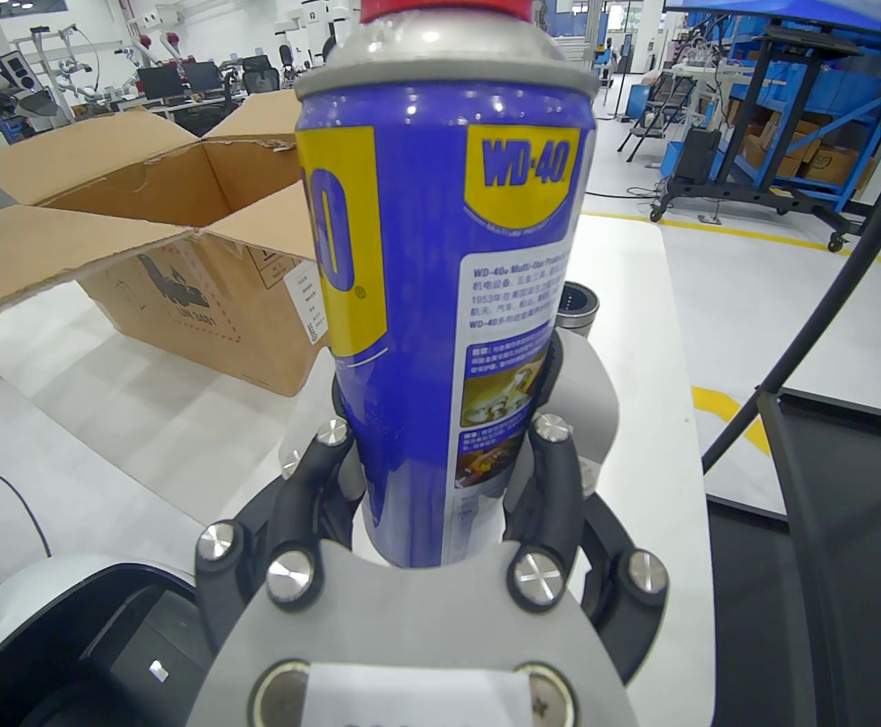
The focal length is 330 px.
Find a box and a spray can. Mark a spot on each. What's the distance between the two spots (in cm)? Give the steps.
Box: pixel (188, 238), depth ≈ 19.4 cm
Spray can: pixel (444, 132), depth ≈ 5.0 cm
Offset across the image ≈ 15.2 cm
Depth offset = 19.4 - 5.0 = 14.4 cm
Distance = √(offset across the image² + depth offset²) = √(15.2² + 14.4²) = 20.9 cm
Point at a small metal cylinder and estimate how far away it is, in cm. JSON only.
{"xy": [579, 303], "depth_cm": 27.1}
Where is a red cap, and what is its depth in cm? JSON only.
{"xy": [368, 16], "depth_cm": 5.8}
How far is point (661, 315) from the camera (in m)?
0.344
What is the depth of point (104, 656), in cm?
42.4
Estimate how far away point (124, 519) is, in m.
0.853
